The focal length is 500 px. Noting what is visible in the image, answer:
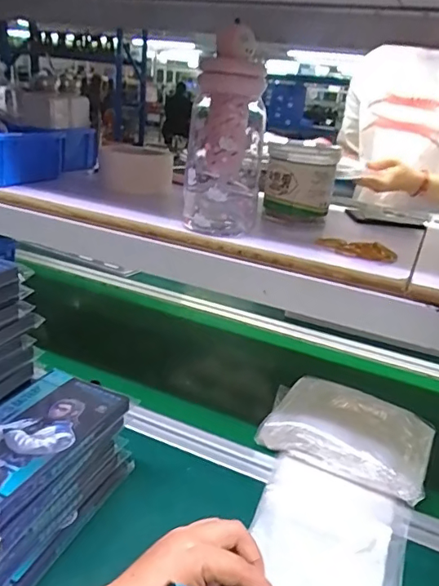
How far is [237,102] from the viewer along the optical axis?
478 millimetres

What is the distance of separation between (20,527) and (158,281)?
2.269 ft

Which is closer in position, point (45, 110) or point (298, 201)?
point (298, 201)

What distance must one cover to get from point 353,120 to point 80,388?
940 millimetres

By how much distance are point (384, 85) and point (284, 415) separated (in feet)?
2.703

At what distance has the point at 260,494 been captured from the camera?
1.632 ft

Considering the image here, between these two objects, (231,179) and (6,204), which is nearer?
(231,179)

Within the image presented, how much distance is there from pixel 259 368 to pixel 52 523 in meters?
0.874

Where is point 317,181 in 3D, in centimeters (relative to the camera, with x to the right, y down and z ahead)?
(11.0, -12.4, 55.6)

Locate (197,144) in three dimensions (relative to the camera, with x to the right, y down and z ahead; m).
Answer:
(-0.022, -0.149, 0.500)

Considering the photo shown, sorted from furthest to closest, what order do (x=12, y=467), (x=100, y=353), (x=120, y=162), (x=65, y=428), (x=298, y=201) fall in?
(x=100, y=353)
(x=120, y=162)
(x=298, y=201)
(x=65, y=428)
(x=12, y=467)

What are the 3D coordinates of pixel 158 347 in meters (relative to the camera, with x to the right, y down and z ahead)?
(-0.102, 0.091, 0.830)

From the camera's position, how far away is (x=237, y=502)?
492 millimetres

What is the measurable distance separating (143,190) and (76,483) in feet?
1.372

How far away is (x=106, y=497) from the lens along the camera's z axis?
468 mm

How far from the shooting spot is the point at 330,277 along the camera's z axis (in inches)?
17.91

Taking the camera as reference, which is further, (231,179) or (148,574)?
(231,179)

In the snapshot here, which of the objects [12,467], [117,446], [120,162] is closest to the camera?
[12,467]

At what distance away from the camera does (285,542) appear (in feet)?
1.434

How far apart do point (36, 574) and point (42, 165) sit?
495 mm

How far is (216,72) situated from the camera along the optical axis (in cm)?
46.7

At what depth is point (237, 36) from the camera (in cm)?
45.4

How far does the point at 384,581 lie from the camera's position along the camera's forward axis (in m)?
0.409
